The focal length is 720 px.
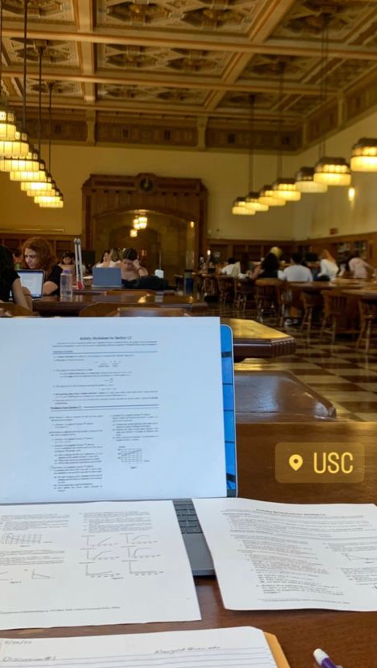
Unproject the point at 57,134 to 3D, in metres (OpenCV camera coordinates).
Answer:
(-1.23, -1.87, 6.74)

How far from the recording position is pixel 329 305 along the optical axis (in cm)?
930

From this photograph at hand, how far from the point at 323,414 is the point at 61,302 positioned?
2.79 m

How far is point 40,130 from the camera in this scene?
648cm

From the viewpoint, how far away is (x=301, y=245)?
56.7 ft

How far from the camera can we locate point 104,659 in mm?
500

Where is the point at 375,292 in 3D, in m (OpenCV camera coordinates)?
(1.96, -0.44, 7.46)

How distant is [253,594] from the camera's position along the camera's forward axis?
59cm

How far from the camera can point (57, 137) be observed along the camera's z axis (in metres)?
6.72

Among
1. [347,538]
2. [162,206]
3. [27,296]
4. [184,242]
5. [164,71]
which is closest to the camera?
[347,538]

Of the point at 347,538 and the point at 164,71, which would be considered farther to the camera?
the point at 164,71

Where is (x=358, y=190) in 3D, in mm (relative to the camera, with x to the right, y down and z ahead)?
(3256, -2743, 13557)

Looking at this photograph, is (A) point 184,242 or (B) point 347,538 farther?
(A) point 184,242

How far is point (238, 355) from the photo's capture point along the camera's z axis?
2576mm

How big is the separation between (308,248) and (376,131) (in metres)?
4.90

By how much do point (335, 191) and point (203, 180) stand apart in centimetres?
508

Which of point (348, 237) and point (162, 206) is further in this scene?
point (348, 237)

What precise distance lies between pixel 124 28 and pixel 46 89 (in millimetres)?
2156

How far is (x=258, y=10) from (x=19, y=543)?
10.0 meters

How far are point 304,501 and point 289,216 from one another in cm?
1732

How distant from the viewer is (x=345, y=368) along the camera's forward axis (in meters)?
6.72

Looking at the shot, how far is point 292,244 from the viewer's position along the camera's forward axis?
17.7 meters

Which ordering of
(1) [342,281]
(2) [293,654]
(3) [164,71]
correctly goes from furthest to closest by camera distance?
(3) [164,71] → (1) [342,281] → (2) [293,654]
